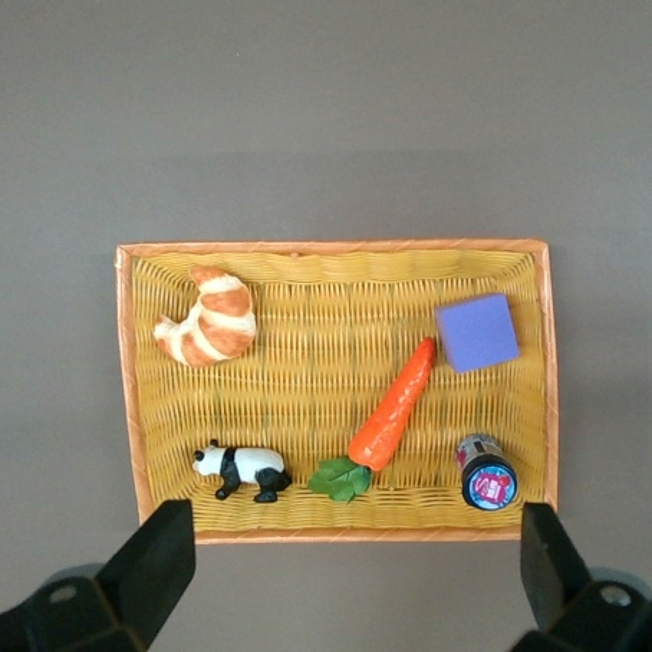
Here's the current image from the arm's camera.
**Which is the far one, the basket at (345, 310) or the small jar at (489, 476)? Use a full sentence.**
Of the basket at (345, 310) and the small jar at (489, 476), the more distant from the viewpoint is the basket.

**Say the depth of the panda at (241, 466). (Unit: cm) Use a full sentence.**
The scene depth at the panda at (241, 466) is 54.4 cm.

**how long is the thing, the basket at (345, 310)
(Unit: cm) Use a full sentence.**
The object referred to as the basket at (345, 310) is roughly 39.4 cm long.

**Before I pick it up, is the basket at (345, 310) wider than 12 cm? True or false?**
true

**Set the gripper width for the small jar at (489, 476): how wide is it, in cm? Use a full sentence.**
The real width of the small jar at (489, 476) is roughly 4.5 cm.

